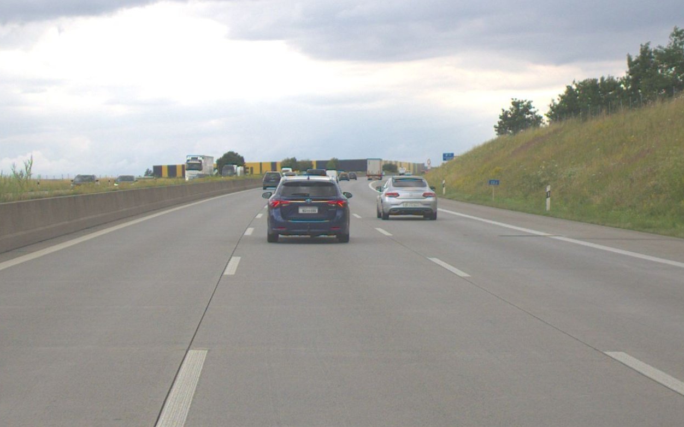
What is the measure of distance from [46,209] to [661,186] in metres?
35.2

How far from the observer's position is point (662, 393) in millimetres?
12852

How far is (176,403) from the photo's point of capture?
12.2 m

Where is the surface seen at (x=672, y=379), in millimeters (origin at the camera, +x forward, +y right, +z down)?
(13689, 2405, 1202)

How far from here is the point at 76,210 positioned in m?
45.1

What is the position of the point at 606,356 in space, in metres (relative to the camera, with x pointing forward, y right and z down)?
(15.44, 2.17, 1.17)

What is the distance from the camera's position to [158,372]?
14.0 metres

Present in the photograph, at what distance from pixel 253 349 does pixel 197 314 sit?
3.75 meters

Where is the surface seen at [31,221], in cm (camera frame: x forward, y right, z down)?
(3732, -620, 17)

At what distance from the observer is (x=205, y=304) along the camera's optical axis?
2119cm

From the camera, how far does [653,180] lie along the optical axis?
244ft

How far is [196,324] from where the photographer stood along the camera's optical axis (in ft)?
60.8

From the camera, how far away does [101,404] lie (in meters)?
12.1

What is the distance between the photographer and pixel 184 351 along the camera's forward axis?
51.4ft
